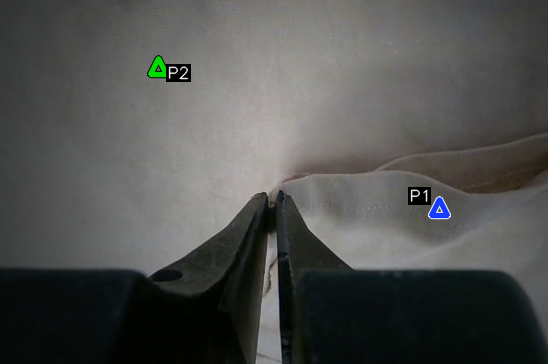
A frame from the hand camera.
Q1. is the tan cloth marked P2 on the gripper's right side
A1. nope

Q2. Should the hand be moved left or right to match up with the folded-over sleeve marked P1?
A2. right

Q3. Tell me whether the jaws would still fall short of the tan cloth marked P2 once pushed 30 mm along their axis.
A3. yep

